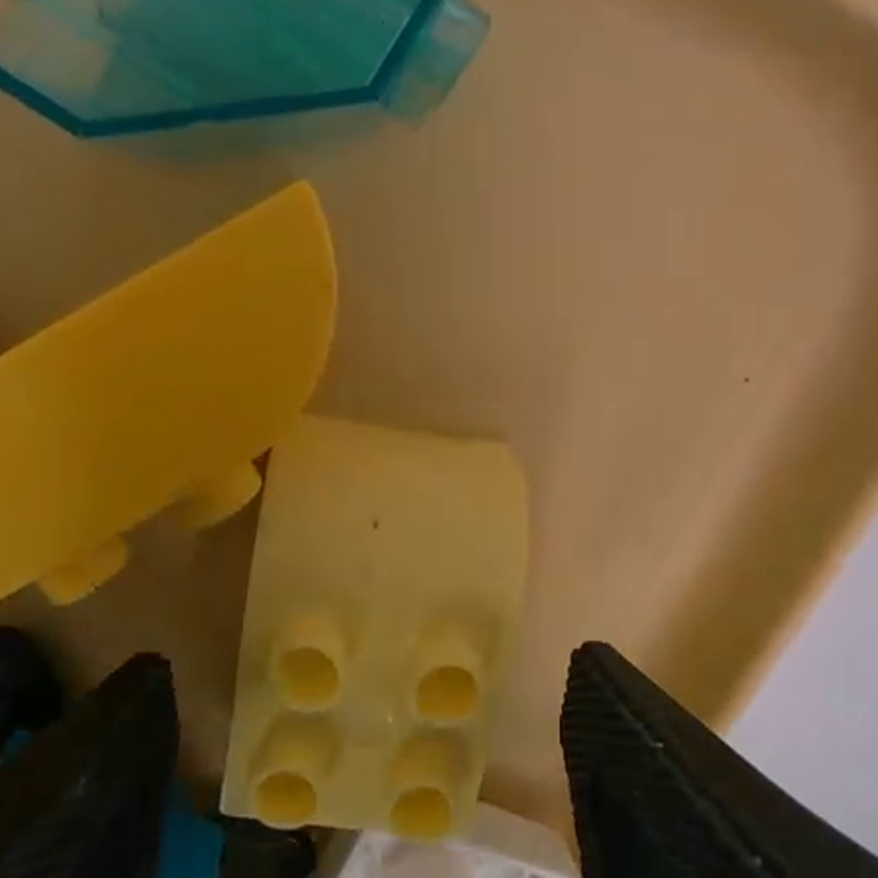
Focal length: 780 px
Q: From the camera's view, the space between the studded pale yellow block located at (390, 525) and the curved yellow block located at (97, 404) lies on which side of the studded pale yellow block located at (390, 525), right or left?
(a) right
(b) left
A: b
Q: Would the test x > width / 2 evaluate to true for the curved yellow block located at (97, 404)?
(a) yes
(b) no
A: b
